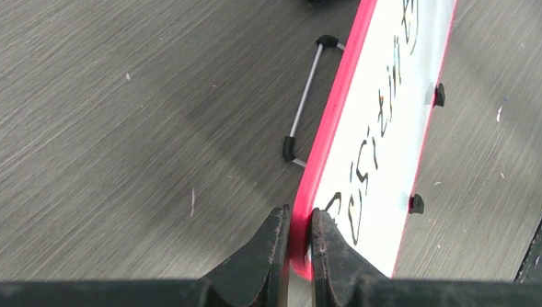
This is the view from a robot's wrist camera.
From the viewpoint of this photo, the point at (282, 90) is 42 centimetres away.
Looking at the point at (473, 76) and the point at (142, 234), the one further back is the point at (473, 76).
Relative to the camera, the point at (126, 244) sits at a depth of 33 centimetres.
In camera coordinates, the point at (262, 109) has a depth of 40 centimetres.
Going straight from the point at (126, 244) to the point at (282, 90) covers 21 centimetres.
The straight-line distance between the point at (413, 142) and the point at (473, 76) is 27 centimetres.
From where the picture was taken, the point at (291, 278) is about 38 centimetres away.
Along the camera's viewing axis, the point at (413, 142) is 34 centimetres out.
